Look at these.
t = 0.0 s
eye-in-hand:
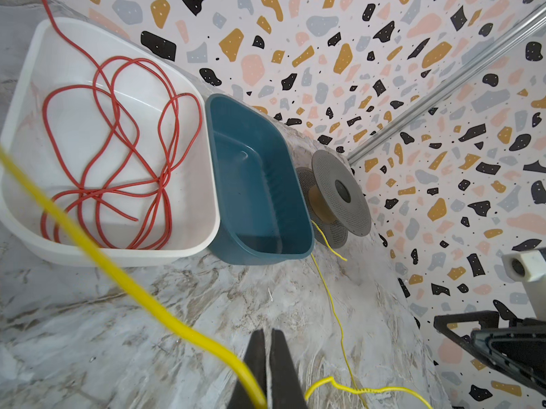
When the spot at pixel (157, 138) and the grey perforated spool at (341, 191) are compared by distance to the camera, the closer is the spot at pixel (157, 138).
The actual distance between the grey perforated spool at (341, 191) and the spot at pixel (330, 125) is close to twenty-eight centimetres.
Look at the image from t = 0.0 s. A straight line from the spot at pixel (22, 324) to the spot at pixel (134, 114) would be twenty-four centimetres long.
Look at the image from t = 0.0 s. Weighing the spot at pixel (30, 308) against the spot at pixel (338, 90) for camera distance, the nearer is the spot at pixel (30, 308).
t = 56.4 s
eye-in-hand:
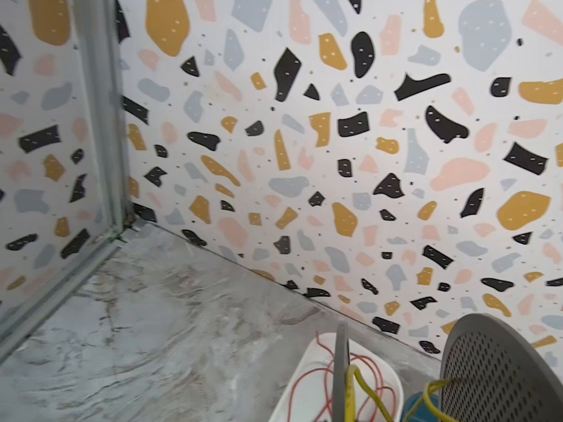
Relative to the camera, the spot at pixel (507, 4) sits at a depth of thirty-two centimetres.
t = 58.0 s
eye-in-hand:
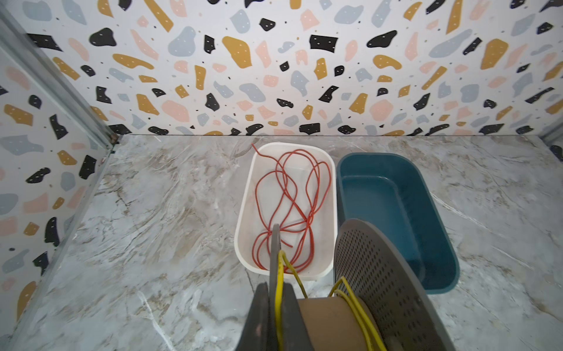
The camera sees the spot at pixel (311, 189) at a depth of forty-two centimetres.
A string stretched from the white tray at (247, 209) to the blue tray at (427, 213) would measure thirty-three centimetres.
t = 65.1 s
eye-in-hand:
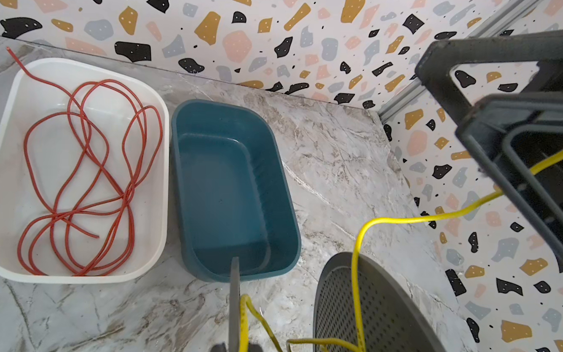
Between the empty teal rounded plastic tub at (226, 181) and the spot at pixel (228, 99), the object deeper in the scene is the spot at pixel (228, 99).
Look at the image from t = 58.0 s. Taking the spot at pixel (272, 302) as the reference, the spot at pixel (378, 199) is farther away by thirty-four centimetres.
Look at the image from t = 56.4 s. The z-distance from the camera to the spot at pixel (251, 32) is forty-three centimetres.
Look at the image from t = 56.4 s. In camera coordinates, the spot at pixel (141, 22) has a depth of forty-eight centimetres.
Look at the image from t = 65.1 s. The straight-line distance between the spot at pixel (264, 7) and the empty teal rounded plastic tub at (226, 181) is twenty-seven centimetres.
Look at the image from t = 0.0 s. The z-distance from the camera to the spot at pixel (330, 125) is seventy centimetres.
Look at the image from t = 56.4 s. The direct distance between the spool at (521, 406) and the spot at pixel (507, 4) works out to thirty-six centimetres.
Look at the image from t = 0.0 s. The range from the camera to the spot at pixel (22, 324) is sixteen centimetres.
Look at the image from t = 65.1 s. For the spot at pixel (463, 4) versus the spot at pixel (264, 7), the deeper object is the spot at pixel (463, 4).
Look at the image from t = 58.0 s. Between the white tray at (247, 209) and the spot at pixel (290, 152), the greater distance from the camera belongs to the spot at pixel (290, 152).
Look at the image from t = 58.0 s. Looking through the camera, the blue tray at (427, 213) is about thirty-six centimetres away.
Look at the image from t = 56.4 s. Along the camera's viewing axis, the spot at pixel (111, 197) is sixty-three centimetres out.
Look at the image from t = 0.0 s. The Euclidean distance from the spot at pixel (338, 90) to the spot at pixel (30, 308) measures sixty-five centimetres.
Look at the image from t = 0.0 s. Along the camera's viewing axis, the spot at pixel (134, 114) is thirty-one centimetres out.
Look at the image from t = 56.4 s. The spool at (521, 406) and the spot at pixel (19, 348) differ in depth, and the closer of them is the spool at (521, 406).
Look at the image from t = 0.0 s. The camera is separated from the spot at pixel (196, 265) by twenty-seven centimetres.
